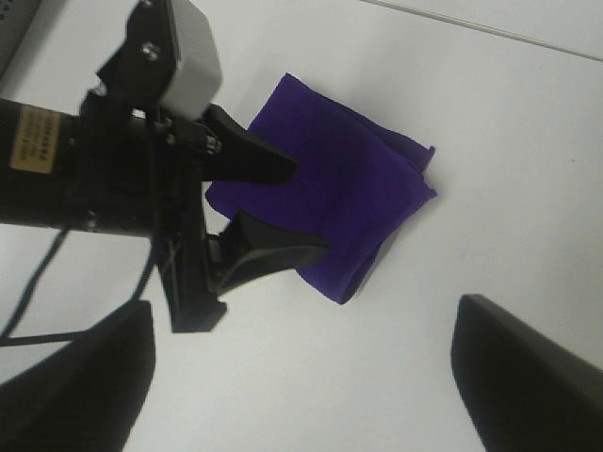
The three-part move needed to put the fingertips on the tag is 12 centimetres to the left, 3 centimetres up and 11 centimetres forward.
